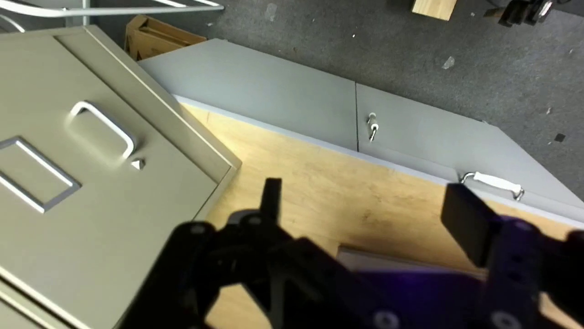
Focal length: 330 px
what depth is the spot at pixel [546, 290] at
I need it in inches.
4.5in.
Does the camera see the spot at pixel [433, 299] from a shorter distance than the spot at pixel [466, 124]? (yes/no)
Yes.
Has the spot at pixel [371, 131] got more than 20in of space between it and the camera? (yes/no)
Yes.
